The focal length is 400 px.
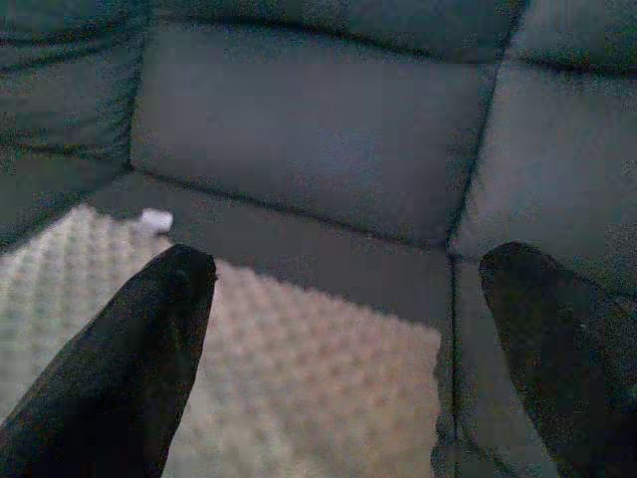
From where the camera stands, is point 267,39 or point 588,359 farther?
point 267,39

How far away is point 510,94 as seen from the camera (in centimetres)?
52.9

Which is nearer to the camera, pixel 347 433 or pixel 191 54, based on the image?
pixel 347 433

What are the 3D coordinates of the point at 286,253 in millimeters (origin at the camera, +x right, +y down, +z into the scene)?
(-42, 25, 524)

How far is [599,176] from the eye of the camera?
50.2 centimetres

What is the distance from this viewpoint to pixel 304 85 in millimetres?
565

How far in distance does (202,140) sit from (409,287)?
372 mm

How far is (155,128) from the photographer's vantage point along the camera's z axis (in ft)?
2.08

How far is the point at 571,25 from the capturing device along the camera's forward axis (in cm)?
48.6

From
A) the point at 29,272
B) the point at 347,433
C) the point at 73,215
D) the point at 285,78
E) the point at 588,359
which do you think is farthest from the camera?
the point at 285,78

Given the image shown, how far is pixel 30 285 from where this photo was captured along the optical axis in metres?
0.35

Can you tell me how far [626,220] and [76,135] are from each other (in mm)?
815

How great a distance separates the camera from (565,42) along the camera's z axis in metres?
0.50

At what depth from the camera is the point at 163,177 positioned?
649 millimetres

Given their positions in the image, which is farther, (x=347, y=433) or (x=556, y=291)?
(x=347, y=433)

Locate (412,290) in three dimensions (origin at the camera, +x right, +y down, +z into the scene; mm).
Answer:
(118, 71, 504)

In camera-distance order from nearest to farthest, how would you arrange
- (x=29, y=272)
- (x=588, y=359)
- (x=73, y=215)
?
(x=588, y=359)
(x=29, y=272)
(x=73, y=215)

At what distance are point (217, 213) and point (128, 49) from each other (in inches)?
12.70

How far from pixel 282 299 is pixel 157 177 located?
1.264 ft

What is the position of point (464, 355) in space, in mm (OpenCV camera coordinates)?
(155, 129, 425)

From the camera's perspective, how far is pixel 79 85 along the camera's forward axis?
0.64 metres

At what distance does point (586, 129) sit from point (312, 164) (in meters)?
0.36

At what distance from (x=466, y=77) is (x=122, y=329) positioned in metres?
0.57
